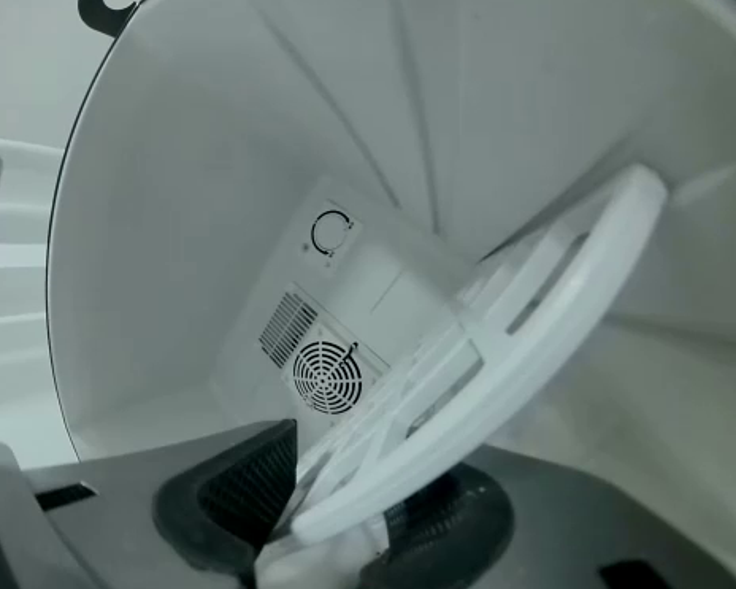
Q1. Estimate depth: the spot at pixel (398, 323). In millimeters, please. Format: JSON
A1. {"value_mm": 211}

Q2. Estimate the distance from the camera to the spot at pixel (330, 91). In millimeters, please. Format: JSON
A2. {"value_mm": 70}

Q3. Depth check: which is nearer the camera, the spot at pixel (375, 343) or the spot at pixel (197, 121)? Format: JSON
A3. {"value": "spot at pixel (197, 121)"}

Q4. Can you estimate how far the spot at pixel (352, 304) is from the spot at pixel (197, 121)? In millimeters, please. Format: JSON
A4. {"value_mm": 191}

